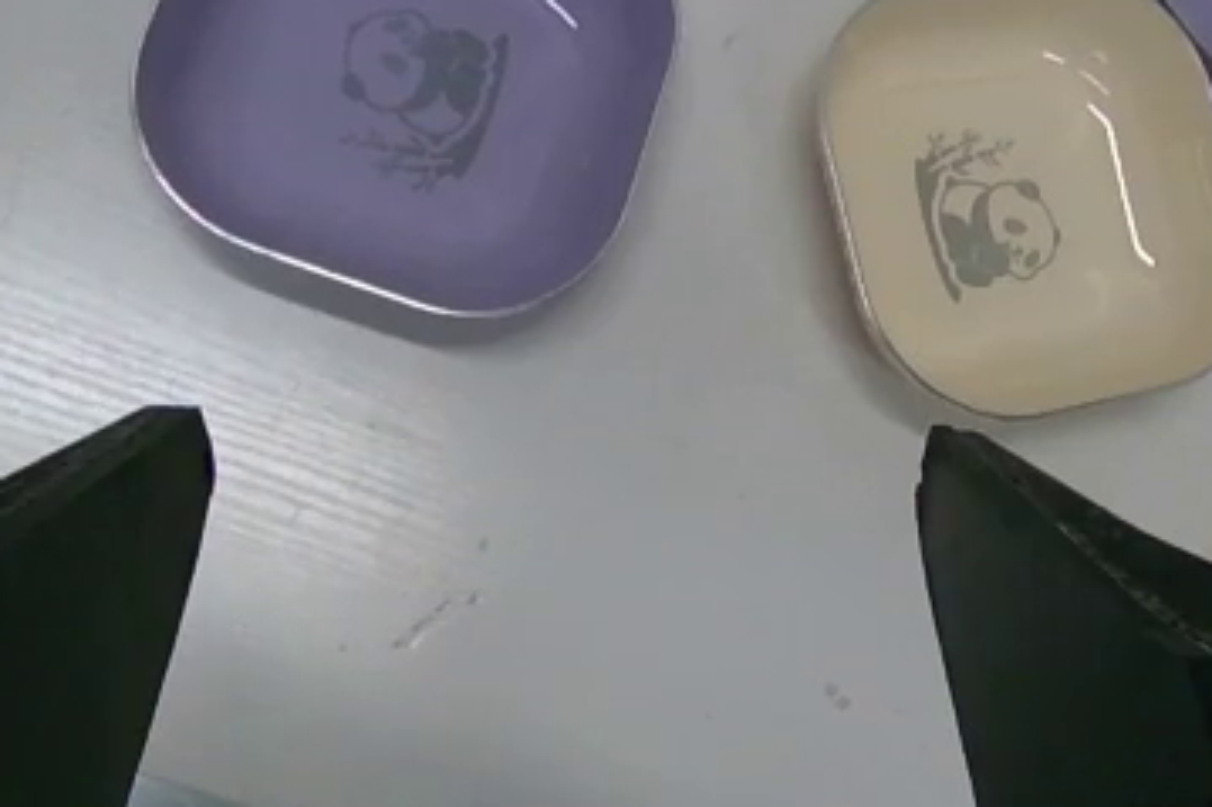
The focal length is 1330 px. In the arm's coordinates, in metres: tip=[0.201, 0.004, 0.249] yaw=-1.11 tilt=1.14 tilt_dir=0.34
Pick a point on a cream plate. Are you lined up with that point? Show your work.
Cream plate: pixel (1038, 204)
Going straight down, the gripper lands at: (378, 557)
Gap right in the picture ≈ 0.216 m
Gap up in the picture ≈ 0.120 m
Picture right, in the arm's axes = (cos(yaw), sin(yaw)) = (cos(-1.11), sin(-1.11)) = (0.445, -0.896)
Picture up, in the arm's axes = (-sin(yaw), cos(yaw)) = (0.896, 0.445)
Move = gap right × picture right + gap up × picture up = 0.216 × (0.445, -0.896) + 0.120 × (0.896, 0.445) = (0.204, -0.140) m
Goal = tip + move = (0.201, 0.004) + (0.204, -0.140) = (0.405, -0.136) m
Distance to move = √(0.204² + (-0.140)²) = 0.247 m
Lined up (within 0.02 m)? 0.247 ≥ 0.02, so no
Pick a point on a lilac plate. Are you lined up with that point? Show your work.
Lilac plate: pixel (410, 45)
Going straight down, the gripper lands at: (378, 557)
Gap right in the picture ≈ 0.002 m
Gap up in the picture ≈ 0.154 m
Picture right, in the arm's axes = (cos(yaw), sin(yaw)) = (cos(-1.11), sin(-1.11)) = (0.445, -0.896)
Picture up, in the arm's axes = (-sin(yaw), cos(yaw)) = (0.896, 0.445)
Move = gap right × picture right + gap up × picture up = 0.002 × (0.445, -0.896) + 0.154 × (0.896, 0.445) = (0.139, 0.067) m
Goal = tip + move = (0.201, 0.004) + (0.139, 0.067) = (0.340, 0.071) m
Distance to move = √(0.139² + 0.067²) = 0.154 m
Lined up (within 0.02 m)? 0.154 ≥ 0.02, so no
